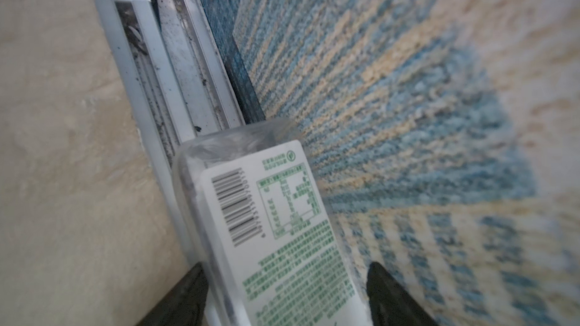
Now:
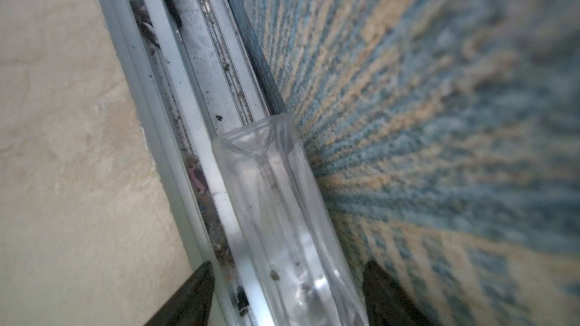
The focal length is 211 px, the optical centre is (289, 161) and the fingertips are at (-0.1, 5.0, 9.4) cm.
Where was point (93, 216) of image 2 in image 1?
[73, 221]
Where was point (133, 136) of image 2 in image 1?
[127, 136]
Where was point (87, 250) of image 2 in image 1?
[63, 261]
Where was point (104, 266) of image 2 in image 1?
[85, 279]
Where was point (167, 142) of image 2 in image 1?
[154, 146]
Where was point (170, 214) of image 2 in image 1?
[168, 217]
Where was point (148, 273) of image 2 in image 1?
[140, 281]
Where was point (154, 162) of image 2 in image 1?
[151, 164]
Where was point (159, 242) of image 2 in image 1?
[154, 248]
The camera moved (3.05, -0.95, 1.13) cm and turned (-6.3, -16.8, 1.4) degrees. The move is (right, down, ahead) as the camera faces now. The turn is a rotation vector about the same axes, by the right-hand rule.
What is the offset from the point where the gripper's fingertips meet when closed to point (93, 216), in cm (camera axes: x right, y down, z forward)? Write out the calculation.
Match in image 1: (73, 221)
Lens distortion: small
With the camera's turn undone = (73, 221) rotated by (6.3, 16.8, -1.4) degrees = (176, 191)
Disparity in x = 176 − 93 = 83 px
Pixels from centre = 176 − 289 = -113 px
Depth = (focal length × move right − pixels from centre × move ahead) / disparity = (211 × 3.05 − (-113) × 1.13) / 83 = (643.55 − (-127.69)) / 83 = 771.24 / 83 = 9.3 cm
Right of the camera = (x − centre x) × depth / focal length = (93 − 289) × 9.3 / 211 = -8.6 cm
Down from the camera = (y − centre y) × depth / focal length = (216 − 161) × 9.3 / 211 = 2.4 cm
Offset = (right, down, depth) − fingertips = (-8.6, 2.4, 9.3) − (-0.1, 5.0, 9.4) = (-8.5, -2.6, -0.1) cm
Between the fingers? no
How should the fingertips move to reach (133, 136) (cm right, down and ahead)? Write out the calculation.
Match in image 1: (127, 136)
Lens distortion: small
With the camera's turn undone = (127, 136) rotated by (6.3, 16.8, -1.4) degrees = (207, 120)
Disparity in x = 207 − 133 = 74 px
Pixels from centre = 207 − 289 = -82 px
Depth = (focal length × move right − pixels from centre × move ahead) / disparity = (211 × 3.05 − (-82) × 1.13) / 74 = (643.55 − (-92.66)) / 74 = 736.21 / 74 = 9.9 cm
Right of the camera = (x − centre x) × depth / focal length = (133 − 289) × 9.9 / 211 = -7.3 cm
Down from the camera = (y − centre y) × depth / focal length = (136 − 161) × 9.9 / 211 = -1.2 cm
Offset = (right, down, depth) − fingertips = (-7.3, -1.2, 9.9) − (-0.1, 5.0, 9.4) = (-7.2, -6.2, 0.5) cm
Between the fingers? no
